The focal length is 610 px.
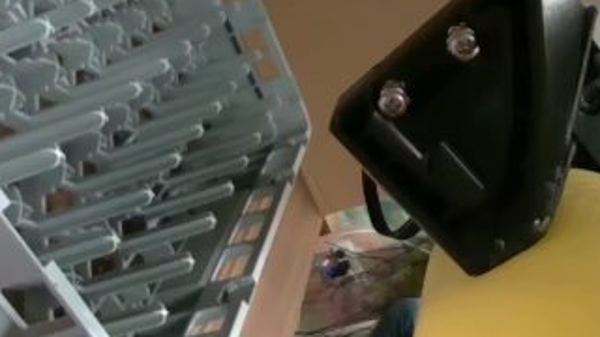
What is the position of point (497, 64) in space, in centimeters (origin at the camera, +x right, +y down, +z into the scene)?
(3.9, -2.1, 11.7)

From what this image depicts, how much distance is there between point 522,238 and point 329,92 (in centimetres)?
78.5

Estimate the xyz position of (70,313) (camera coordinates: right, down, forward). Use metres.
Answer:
(-0.100, 0.065, 0.282)

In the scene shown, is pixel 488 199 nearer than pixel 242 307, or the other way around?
pixel 488 199

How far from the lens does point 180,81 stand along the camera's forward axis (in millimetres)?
627

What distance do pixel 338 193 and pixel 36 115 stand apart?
0.604 m

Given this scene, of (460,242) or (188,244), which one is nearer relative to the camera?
(460,242)

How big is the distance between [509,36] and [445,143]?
2.5 cm

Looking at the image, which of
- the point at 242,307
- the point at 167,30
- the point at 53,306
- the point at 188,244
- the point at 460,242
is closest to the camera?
the point at 460,242

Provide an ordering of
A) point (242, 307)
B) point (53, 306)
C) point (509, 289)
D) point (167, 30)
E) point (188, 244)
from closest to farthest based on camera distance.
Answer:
point (509, 289)
point (53, 306)
point (242, 307)
point (188, 244)
point (167, 30)

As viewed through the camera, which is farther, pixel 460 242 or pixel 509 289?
pixel 460 242

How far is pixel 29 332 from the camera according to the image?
0.296m

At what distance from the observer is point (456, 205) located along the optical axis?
107mm

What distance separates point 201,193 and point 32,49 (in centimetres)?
15.3

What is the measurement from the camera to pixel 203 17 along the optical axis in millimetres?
653

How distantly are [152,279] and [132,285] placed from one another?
1.7 centimetres

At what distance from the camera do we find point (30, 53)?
45.7cm

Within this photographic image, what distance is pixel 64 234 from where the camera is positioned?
398 millimetres

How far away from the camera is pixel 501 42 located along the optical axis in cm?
11.9

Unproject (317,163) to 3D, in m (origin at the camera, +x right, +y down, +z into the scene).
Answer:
(0.031, -0.006, 0.960)

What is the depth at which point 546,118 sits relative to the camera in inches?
3.99

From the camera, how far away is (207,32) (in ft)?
2.136

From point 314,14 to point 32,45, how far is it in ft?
1.444
